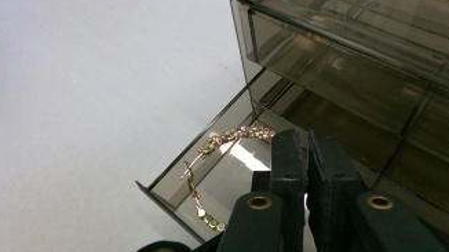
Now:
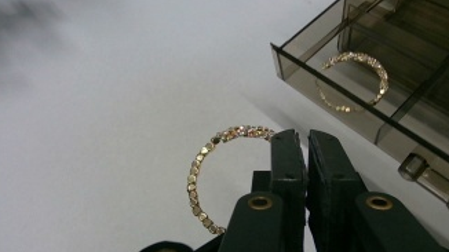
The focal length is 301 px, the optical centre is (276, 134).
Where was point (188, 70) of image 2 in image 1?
[69, 177]
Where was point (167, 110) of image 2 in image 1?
[34, 244]
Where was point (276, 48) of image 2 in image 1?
[144, 190]
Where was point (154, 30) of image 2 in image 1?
[33, 118]
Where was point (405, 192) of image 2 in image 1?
out of view
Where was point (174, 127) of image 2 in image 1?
out of view
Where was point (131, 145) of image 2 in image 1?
out of view
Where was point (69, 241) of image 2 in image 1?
out of view
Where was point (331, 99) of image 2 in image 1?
out of view
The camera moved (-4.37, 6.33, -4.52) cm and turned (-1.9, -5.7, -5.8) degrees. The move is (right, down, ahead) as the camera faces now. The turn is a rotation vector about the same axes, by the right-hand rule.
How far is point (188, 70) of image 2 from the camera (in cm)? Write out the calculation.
In image 1: (69, 177)
Lens distortion: small
Corrected for the turn = (69, 177) rotated by (1.9, 5.7, 5.8) degrees = (108, 146)
Shift in x = 108 - 188 = -80 px
Pixels from centre = 108 - 276 = -168 px
Depth = (focal length * move right - pixels from centre * move ahead) / shift = (301 * (-4.37) - (-168) * (-4.52)) / (-80) = (-1315.37 - 759.36) / (-80) = -2074.73 / (-80) = 25.9 cm
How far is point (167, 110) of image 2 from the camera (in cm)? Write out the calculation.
In image 1: (34, 244)
Lens distortion: small
Corrected for the turn = (34, 244) rotated by (1.9, 5.7, 5.8) degrees = (73, 204)
Shift in x = 73 - 167 = -94 px
Pixels from centre = 73 - 276 = -203 px
Depth = (focal length * move right - pixels from centre * move ahead) / shift = (301 * (-4.37) - (-203) * (-4.52)) / (-94) = (-1315.37 - 917.56) / (-94) = -2232.93 / (-94) = 23.8 cm
